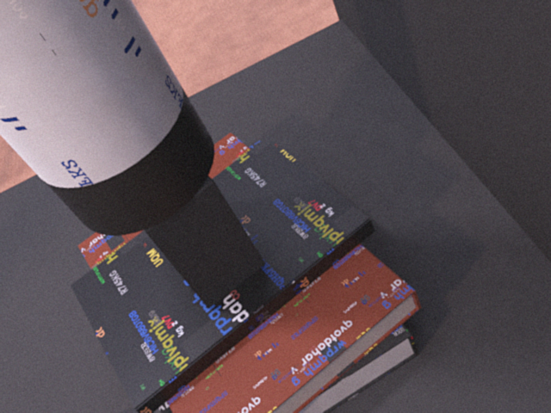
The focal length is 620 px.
I need to know: is the book at column 171, row 317 nearer the camera than pixel column 97, row 360 is? Return JSON.
Answer: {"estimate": true}
Does pixel column 155, row 31 sit beyond the 100 centimetres mark from the camera? Return JSON.
Answer: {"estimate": true}
camera to pixel column 221, row 83 distance pls
I need it in centimetres. Return JSON.
Answer: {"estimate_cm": 63.8}
depth of pixel column 340, row 358
I need it in centimetres. Return JSON.
Answer: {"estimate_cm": 35.1}
Pixel column 152, row 162 is it farther from camera than pixel column 257, row 312? Return JSON.
Answer: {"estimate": false}
Let me know whether pixel column 300, row 224 is farther from the camera than 60 centimetres. Return JSON.
Answer: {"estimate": false}
